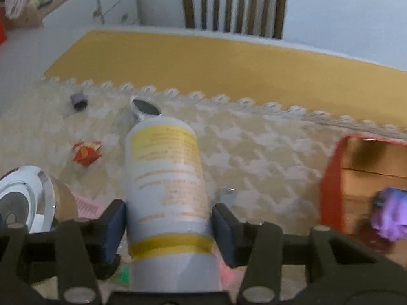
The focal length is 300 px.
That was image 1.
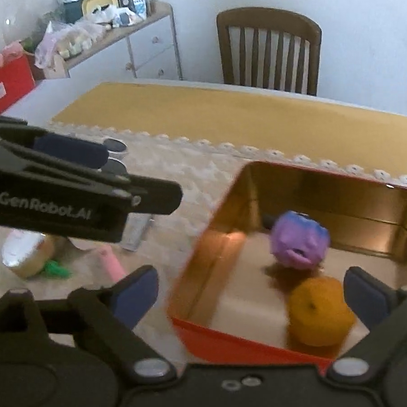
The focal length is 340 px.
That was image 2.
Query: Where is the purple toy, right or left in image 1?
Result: right
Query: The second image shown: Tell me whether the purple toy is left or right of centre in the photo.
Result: right
